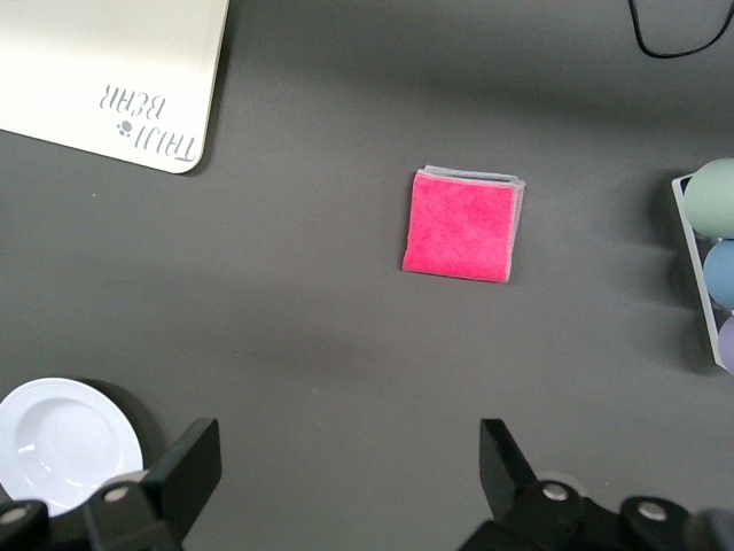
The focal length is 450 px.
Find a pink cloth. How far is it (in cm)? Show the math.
Location: (465, 212)
Endpoints: (456, 277), (470, 172)
Size in pixels = sqrt((470 - 456)**2 + (277 - 172)**2) = 106 px
Real size ~ 12.0 cm
Depth = focal length * real size / size in pixels = 450 * 12.0 / 106 = 50.9 cm
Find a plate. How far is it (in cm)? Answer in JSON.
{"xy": [67, 439], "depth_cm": 62.2}
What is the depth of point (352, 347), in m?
0.56
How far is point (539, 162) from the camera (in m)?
0.50
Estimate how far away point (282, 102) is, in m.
0.52
